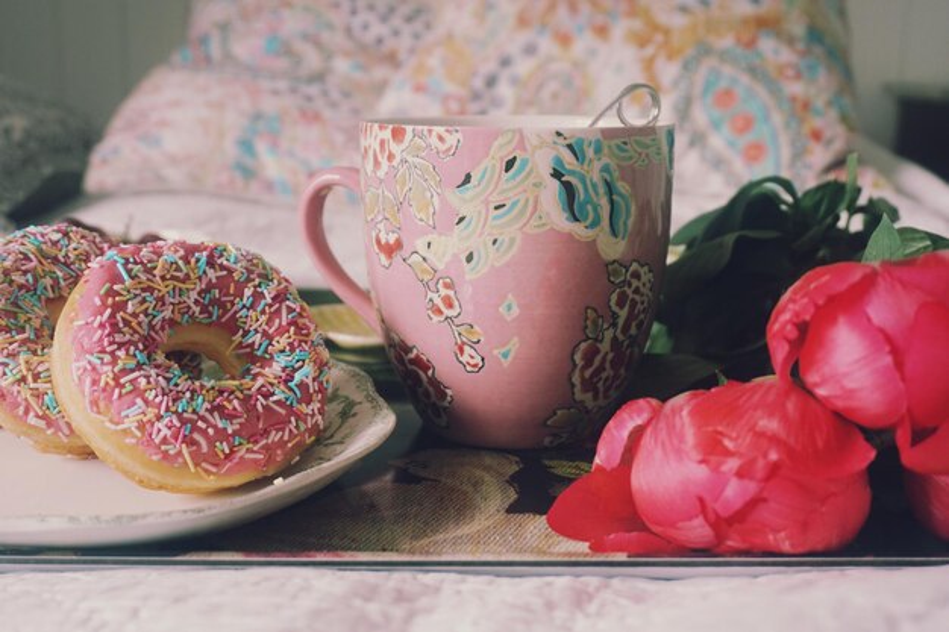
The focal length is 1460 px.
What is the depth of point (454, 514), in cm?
43.4
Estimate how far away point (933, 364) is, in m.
0.368
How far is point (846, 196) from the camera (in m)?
0.528
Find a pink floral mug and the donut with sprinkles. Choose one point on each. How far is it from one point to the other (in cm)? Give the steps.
Pink floral mug: at (507, 265), depth ≈ 46.0 cm
Donut with sprinkles: at (173, 399), depth ≈ 42.1 cm
Gap across the image ≈ 10.5 cm
Depth gap = 46.0 − 42.1 = 3.9 cm
Total distance = √(gap across the image² + depth gap²) = √(10.5² + 3.9²) = 11.2 cm
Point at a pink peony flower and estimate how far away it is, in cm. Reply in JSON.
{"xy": [723, 475], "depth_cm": 37.7}
